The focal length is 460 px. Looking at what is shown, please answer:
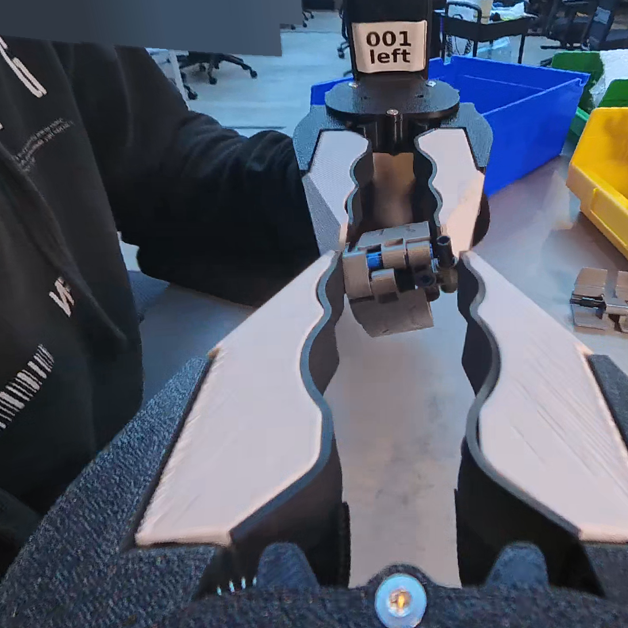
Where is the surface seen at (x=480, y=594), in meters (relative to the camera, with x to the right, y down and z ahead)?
(0.019, 0.032, 0.050)

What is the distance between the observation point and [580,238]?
0.403m

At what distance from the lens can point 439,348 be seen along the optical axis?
0.311m

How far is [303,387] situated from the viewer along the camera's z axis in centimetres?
8.7

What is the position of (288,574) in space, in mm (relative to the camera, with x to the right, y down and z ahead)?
(-2, 32, 60)

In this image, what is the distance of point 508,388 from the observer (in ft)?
0.263

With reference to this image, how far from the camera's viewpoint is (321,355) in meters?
0.102

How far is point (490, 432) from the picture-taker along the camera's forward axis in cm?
7.3

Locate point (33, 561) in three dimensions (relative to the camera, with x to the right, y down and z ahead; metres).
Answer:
(-0.034, 0.031, 0.068)

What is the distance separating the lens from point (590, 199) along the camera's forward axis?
0.386m

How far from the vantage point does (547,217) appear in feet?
1.467

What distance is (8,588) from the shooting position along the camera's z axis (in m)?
0.067
